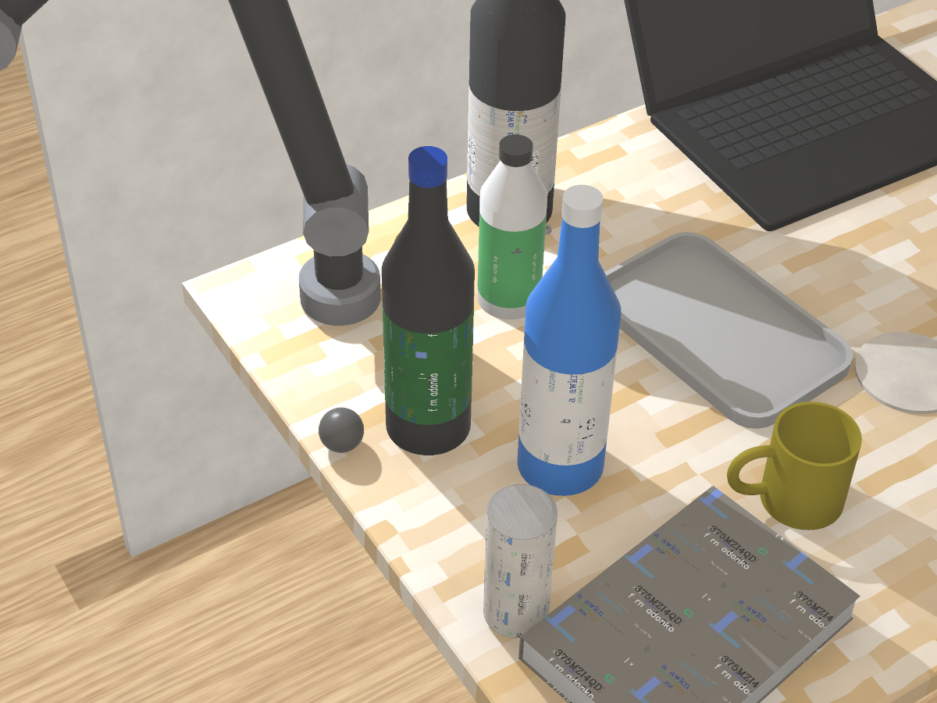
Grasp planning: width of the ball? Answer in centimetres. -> 4 cm
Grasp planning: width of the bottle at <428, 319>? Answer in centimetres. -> 7 cm
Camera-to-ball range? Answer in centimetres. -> 143 cm
